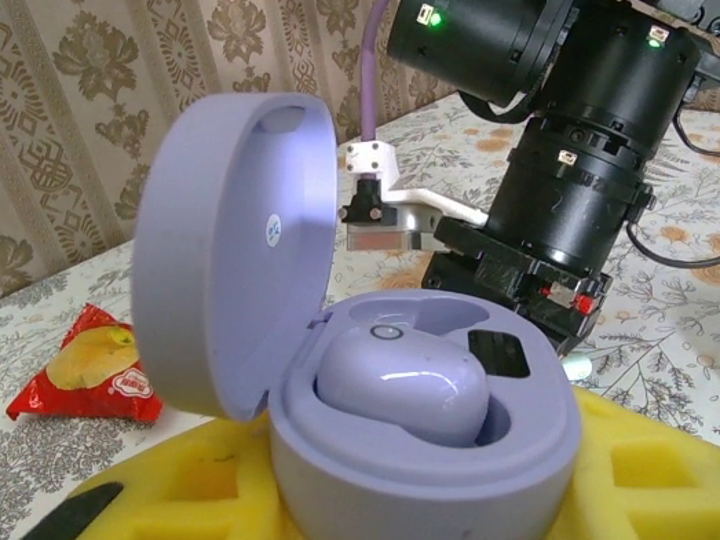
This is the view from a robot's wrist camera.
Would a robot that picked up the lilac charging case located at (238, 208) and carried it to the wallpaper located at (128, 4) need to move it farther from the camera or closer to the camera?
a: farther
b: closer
a
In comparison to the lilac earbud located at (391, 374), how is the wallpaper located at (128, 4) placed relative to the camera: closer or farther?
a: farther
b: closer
a
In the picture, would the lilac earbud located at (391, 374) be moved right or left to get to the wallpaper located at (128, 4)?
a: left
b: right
a
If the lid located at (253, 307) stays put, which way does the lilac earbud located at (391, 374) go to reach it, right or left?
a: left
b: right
a
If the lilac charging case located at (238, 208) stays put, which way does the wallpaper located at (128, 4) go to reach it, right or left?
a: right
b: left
a
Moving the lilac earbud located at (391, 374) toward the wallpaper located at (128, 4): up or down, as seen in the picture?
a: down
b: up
b
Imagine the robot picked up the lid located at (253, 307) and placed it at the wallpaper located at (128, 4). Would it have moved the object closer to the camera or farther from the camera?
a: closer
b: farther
b
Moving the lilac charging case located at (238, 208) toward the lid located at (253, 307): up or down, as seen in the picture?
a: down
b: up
a
